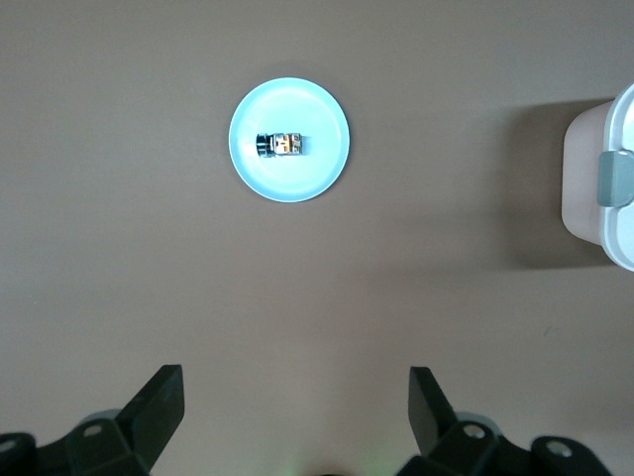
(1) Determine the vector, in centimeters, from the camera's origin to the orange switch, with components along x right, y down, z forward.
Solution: (-5.7, -14.7, 58.2)
